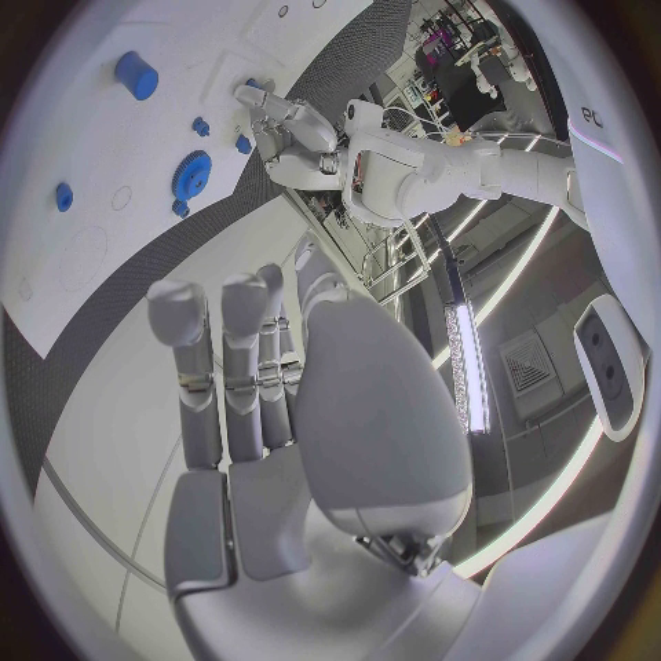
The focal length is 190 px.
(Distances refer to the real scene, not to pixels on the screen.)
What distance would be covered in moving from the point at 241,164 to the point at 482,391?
805 millimetres

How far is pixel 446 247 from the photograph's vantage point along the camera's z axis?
0.617m

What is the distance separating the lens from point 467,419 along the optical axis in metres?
0.474

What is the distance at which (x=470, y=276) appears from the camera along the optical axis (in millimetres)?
2653

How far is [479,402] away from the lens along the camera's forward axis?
0.459 meters

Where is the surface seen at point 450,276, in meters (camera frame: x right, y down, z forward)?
(0.486, -0.168, 0.609)

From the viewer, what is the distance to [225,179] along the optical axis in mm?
277

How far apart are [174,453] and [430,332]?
10.518 ft

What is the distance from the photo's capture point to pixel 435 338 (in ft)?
8.313

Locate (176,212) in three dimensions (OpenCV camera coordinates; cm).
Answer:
(-21.0, -13.5, 19.6)

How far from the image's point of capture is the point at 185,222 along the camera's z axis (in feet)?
0.863

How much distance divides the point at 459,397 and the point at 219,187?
2.603ft

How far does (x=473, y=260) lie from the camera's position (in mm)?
2659

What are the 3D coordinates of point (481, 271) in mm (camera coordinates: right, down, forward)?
(2651, -797, 2439)

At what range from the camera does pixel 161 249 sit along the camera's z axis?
0.245 metres

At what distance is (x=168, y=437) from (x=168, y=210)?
1193 mm

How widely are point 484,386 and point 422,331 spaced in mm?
2523
